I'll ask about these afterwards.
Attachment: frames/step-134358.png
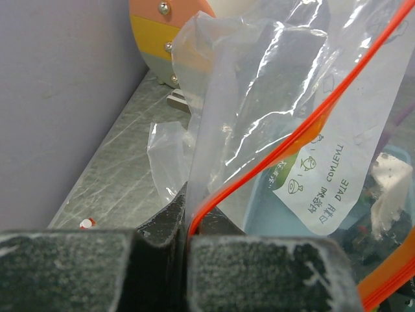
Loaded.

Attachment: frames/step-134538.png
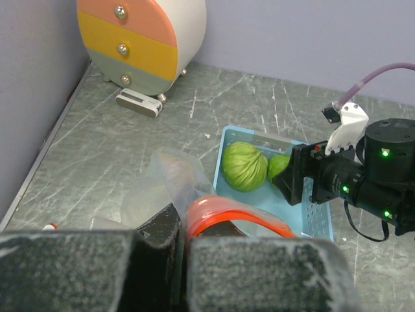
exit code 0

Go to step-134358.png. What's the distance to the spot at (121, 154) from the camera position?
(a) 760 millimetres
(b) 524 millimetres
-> (b) 524 millimetres
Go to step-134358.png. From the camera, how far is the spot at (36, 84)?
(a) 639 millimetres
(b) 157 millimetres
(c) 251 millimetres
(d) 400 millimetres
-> (d) 400 millimetres
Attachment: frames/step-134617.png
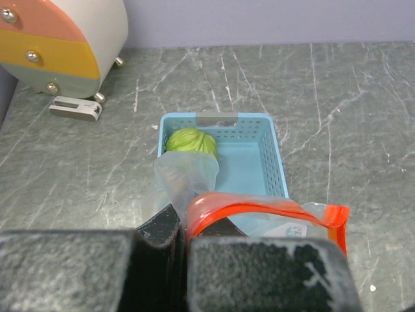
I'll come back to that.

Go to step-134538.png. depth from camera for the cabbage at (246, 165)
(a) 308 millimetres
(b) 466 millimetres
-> (b) 466 millimetres
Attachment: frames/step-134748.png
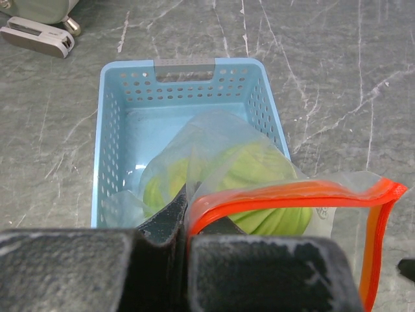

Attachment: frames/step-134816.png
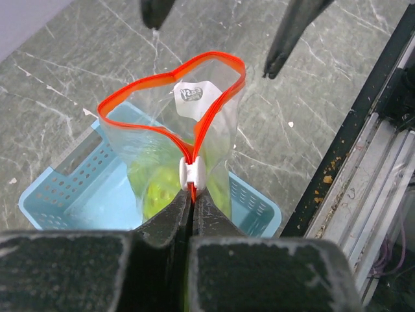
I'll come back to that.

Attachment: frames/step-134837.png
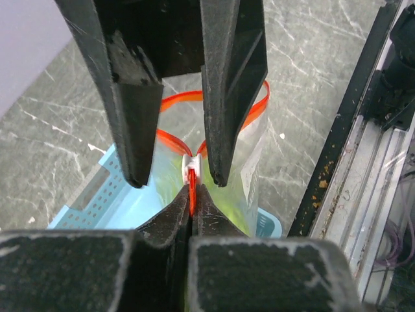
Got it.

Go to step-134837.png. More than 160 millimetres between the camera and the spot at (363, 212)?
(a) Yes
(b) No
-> (a) Yes
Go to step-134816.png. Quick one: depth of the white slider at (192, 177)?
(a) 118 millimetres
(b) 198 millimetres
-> (a) 118 millimetres
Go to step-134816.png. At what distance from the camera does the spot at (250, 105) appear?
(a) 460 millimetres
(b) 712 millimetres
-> (a) 460 millimetres
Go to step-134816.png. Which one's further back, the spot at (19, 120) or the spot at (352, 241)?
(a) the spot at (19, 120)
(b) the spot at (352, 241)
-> (a) the spot at (19, 120)
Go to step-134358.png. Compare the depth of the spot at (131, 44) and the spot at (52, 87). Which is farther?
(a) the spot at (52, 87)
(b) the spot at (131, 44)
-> (b) the spot at (131, 44)
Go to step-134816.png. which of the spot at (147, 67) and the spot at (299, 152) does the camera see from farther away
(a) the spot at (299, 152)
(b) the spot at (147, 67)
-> (b) the spot at (147, 67)
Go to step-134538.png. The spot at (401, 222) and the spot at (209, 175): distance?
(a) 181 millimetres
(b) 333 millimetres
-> (b) 333 millimetres
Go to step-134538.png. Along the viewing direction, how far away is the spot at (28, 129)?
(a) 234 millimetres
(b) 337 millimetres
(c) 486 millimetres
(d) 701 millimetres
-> (c) 486 millimetres
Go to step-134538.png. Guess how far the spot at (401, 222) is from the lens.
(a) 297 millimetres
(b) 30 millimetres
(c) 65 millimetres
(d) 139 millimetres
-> (a) 297 millimetres
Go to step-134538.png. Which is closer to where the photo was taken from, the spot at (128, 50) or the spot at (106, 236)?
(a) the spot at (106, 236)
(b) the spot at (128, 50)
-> (a) the spot at (106, 236)
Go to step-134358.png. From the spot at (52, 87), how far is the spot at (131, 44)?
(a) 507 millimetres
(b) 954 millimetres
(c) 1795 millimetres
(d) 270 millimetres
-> (d) 270 millimetres
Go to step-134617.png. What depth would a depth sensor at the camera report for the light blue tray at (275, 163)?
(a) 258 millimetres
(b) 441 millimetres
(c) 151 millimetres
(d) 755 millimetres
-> (b) 441 millimetres
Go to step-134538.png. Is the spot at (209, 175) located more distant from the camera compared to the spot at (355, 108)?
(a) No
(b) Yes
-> (b) Yes
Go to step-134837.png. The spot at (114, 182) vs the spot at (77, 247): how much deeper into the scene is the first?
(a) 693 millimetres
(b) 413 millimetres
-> (b) 413 millimetres
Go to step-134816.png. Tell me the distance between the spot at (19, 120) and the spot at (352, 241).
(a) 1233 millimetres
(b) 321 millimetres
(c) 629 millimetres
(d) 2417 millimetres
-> (c) 629 millimetres
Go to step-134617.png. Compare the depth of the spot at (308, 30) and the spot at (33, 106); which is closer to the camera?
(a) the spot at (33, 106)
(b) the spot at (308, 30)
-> (a) the spot at (33, 106)
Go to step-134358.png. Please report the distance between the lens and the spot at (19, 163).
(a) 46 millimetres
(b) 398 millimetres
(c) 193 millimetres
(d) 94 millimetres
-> (b) 398 millimetres
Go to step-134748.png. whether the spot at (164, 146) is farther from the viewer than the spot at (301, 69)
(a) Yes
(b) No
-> (b) No
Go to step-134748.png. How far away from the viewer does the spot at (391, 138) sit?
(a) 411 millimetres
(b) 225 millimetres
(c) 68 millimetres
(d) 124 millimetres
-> (a) 411 millimetres
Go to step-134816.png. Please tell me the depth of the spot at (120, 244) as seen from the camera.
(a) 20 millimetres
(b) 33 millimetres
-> (b) 33 millimetres
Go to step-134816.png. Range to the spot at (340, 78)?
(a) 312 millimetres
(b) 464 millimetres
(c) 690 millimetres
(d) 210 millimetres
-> (b) 464 millimetres
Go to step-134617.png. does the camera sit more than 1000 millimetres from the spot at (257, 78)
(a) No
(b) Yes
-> (a) No
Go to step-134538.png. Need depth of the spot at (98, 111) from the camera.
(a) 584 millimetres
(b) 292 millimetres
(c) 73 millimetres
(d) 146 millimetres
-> (a) 584 millimetres
